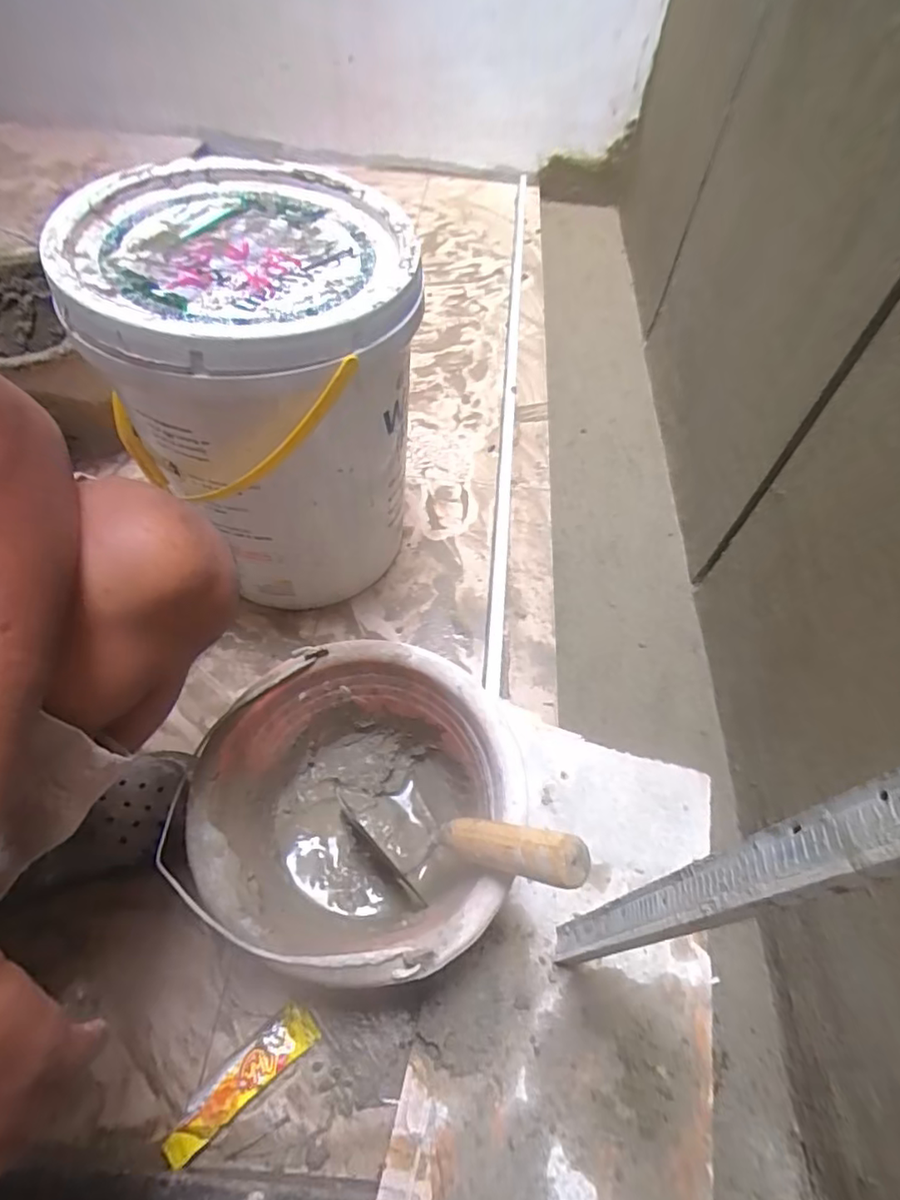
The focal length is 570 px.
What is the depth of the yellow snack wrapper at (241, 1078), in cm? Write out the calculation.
Edges: (162, 1156), (311, 1014)
True span ≈ 16.5 cm
Span in the image = sqrt((311 - 162)^2 + (1156 - 1014)^2) = 206 px
Distance from the camera = focal length * true span / span in the image = 570 * 16.5 / 206 = 45.7 cm
